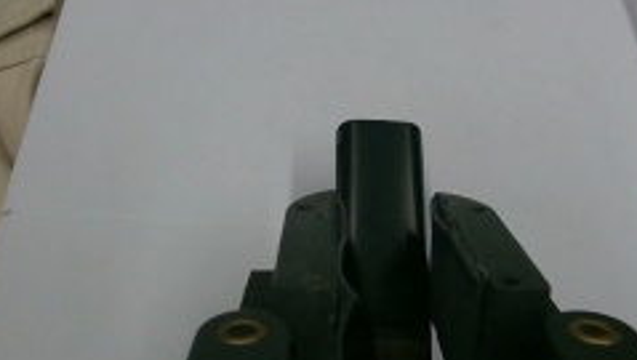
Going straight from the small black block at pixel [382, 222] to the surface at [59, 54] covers 11 cm.
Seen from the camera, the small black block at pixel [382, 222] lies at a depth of 9 cm.
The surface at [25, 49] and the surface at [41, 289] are 15 cm apart.
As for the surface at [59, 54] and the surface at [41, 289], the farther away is the surface at [59, 54].
